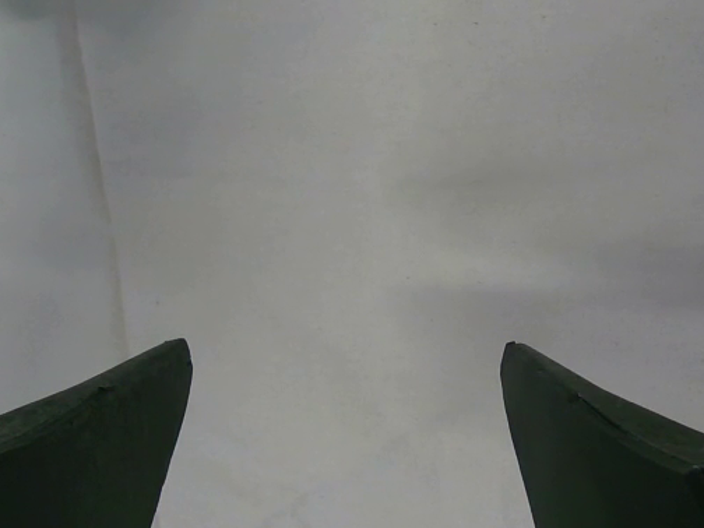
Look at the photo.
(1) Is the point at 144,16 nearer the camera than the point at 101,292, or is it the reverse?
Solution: the point at 144,16
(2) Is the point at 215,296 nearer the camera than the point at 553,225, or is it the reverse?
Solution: the point at 553,225
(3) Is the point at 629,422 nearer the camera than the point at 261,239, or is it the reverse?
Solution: the point at 629,422
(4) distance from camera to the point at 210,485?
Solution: about 0.302 metres
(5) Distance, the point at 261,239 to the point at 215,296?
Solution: about 0.041 metres
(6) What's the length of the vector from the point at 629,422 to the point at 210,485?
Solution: about 0.267 metres
